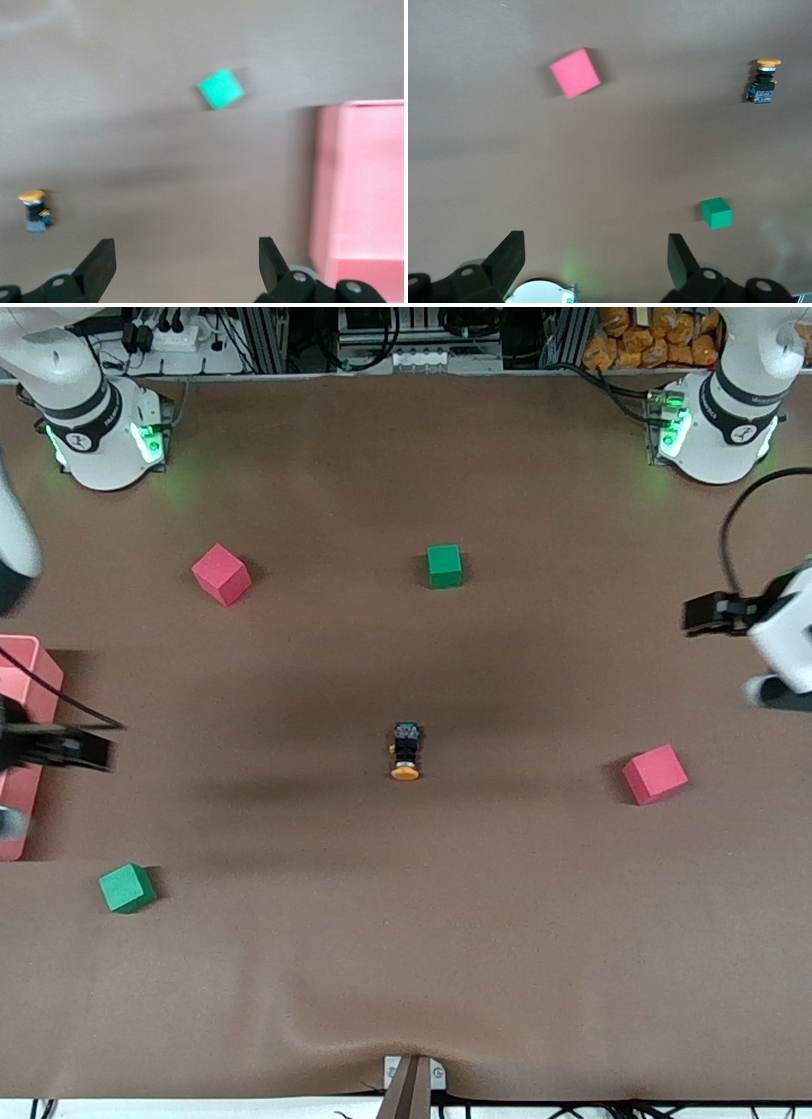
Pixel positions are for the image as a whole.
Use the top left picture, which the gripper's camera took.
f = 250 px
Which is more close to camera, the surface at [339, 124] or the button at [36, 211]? the surface at [339, 124]
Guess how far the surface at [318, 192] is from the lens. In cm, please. roughly 44.9 cm
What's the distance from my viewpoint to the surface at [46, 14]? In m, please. roughly 0.419 m
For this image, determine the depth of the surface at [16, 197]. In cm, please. roughly 50.6 cm
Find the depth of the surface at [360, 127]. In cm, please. roughly 42.4 cm
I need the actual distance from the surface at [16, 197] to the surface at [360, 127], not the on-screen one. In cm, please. roughly 68.5 cm
